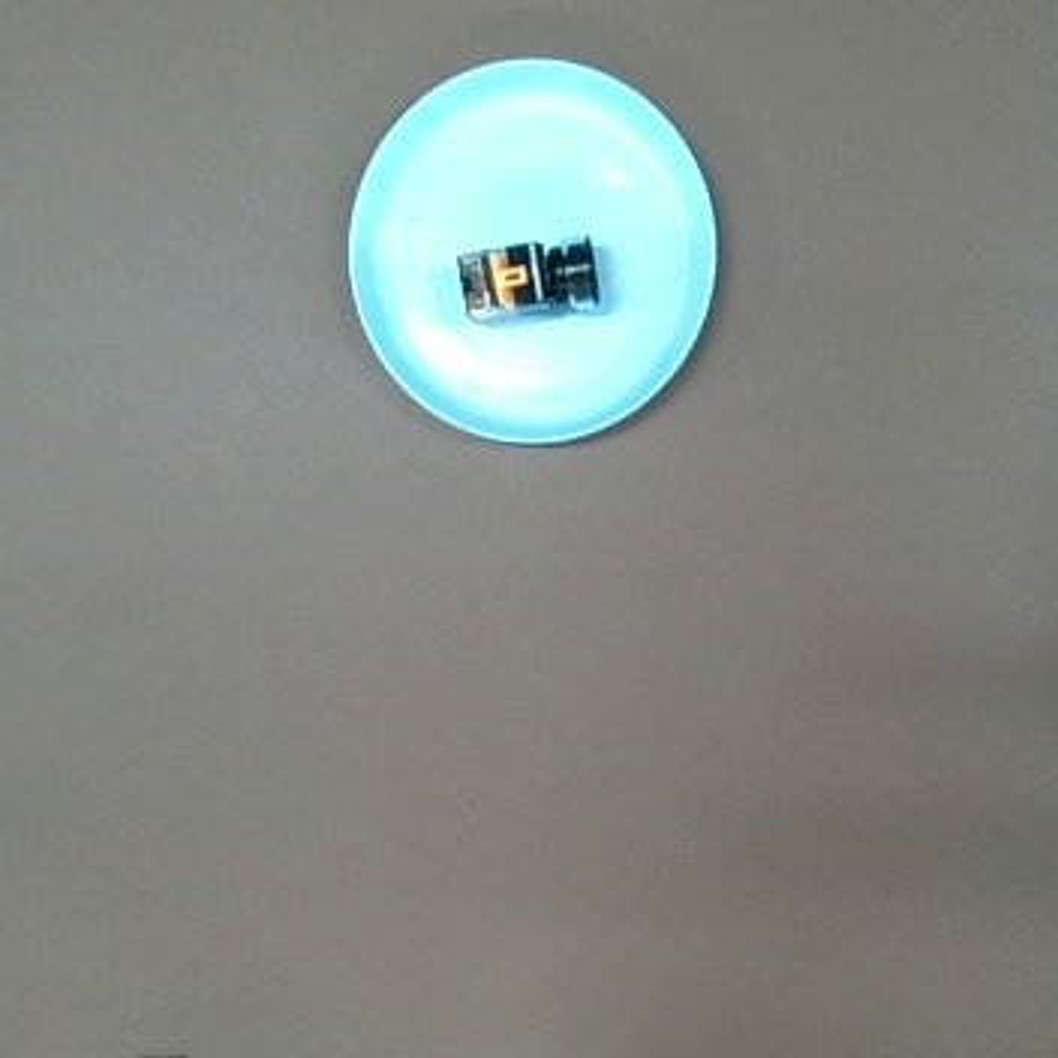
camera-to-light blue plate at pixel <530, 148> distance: 584 millimetres
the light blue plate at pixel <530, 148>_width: 186 millimetres
